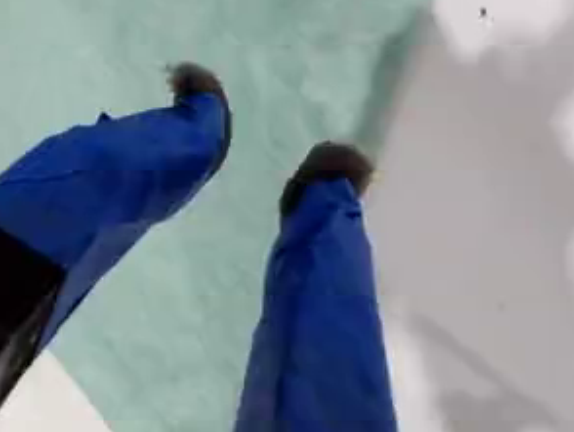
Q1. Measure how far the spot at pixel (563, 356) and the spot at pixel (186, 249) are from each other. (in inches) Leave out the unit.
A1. 5.8

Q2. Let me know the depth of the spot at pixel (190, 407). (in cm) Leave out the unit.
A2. 37.3

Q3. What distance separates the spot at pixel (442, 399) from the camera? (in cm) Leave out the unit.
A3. 32.2

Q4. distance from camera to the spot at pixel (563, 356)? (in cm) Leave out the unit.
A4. 30.2

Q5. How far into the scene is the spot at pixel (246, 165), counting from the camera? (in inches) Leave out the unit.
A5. 13.9

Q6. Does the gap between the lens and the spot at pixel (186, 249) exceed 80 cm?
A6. no

